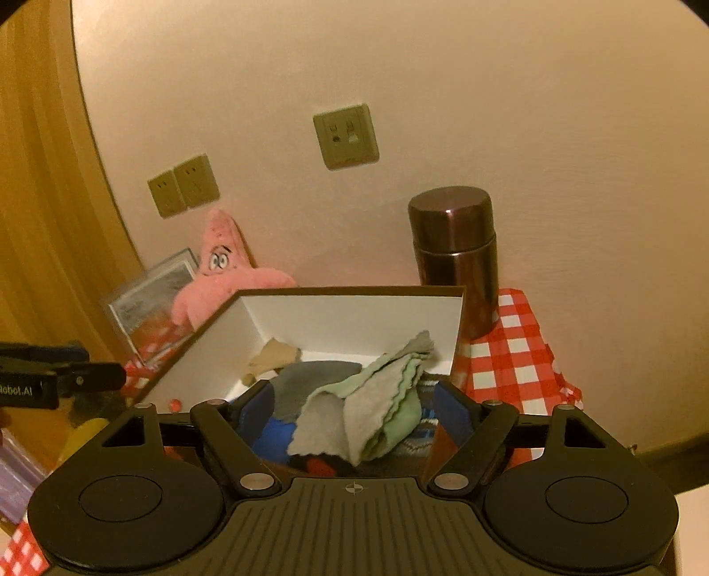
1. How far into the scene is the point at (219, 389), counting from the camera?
About 46.4 centimetres
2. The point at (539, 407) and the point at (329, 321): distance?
About 30.2 centimetres
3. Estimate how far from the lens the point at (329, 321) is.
About 47.0 centimetres
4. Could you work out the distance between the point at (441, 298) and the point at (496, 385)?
About 13.0 centimetres
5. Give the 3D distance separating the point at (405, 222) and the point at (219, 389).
About 39.0 centimetres
